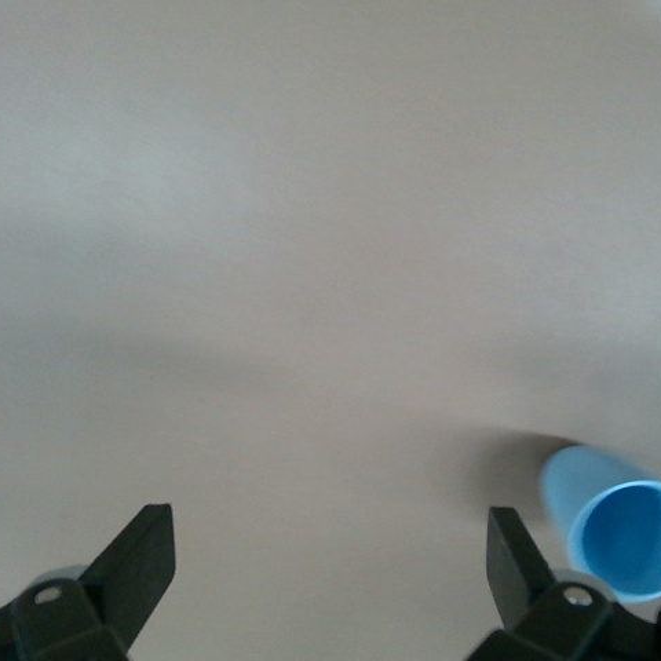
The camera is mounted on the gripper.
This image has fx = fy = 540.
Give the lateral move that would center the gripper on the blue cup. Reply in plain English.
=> Lining my fingers up with the blue cup takes a sideways move of 0.191 m to the right.
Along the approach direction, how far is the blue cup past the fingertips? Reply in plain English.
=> The along-axis distance from the fingertips to the blue cup works out to 0.186 m.
